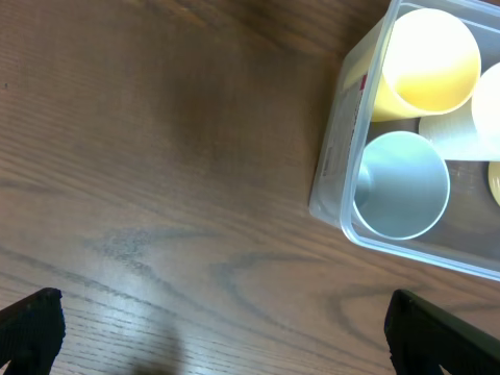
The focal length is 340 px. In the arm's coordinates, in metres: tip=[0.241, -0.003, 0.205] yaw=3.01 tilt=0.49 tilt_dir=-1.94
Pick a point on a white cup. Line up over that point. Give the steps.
White cup: at (496, 130)
Going straight down, the gripper lands at: (190, 228)
Gap right in the picture ~ 0.220 m
Gap up in the picture ~ 0.080 m
Picture right, in the arm's axes = (cos(yaw), sin(yaw)) = (cos(3.01), sin(3.01)) = (-0.991, 0.131)
Picture up, in the arm's axes = (-sin(yaw), cos(yaw)) = (-0.131, -0.991)
Move = gap right * picture right + gap up * picture up = 0.220 * (-0.991, 0.131) + 0.080 * (-0.131, -0.991) = (-0.228, -0.050) m
New position = tip + move = (0.241, -0.003) + (-0.228, -0.050) = (0.013, -0.053) m
Length of the move = sqrt((-0.228)**2 + (-0.050)**2) = 0.233 m
Lined up before the move (within 0.02 m)? 0.233 >= 0.02, so no
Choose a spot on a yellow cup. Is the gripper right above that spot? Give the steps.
Yellow cup: at (431, 68)
Going straight down, the gripper lands at: (190, 228)
Gap right in the picture ~ 0.185 m
Gap up in the picture ~ 0.132 m
Picture right, in the arm's axes = (cos(yaw), sin(yaw)) = (cos(3.01), sin(3.01)) = (-0.991, 0.131)
Picture up, in the arm's axes = (-sin(yaw), cos(yaw)) = (-0.131, -0.991)
Move = gap right * picture right + gap up * picture up = 0.185 * (-0.991, 0.131) + 0.132 * (-0.131, -0.991) = (-0.201, -0.107) m
New position = tip + move = (0.241, -0.003) + (-0.201, -0.107) = (0.040, -0.110) m
Length of the move = sqrt((-0.201)**2 + (-0.107)**2) = 0.228 m
Lined up (within 0.02 m)? 0.228 >= 0.02, so no
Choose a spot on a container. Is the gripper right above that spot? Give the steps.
Container: at (480, 244)
Going straight down, the gripper lands at: (190, 228)
Gap right in the picture ~ 0.292 m
Gap up in the picture ~ -0.017 m
Picture right, in the arm's axes = (cos(yaw), sin(yaw)) = (cos(3.01), sin(3.01)) = (-0.991, 0.131)
Picture up, in the arm's axes = (-sin(yaw), cos(yaw)) = (-0.131, -0.991)
Move = gap right * picture right + gap up * picture up = 0.292 * (-0.991, 0.131) + (-0.017) * (-0.131, -0.991) = (-0.287, 0.055) m
New position = tip + move = (0.241, -0.003) + (-0.287, 0.055) = (-0.046, 0.052) m
Length of the move = sqrt((-0.287)**2 + 0.055**2) = 0.292 m
Lined up (within 0.02 m)? 0.292 >= 0.02, so no
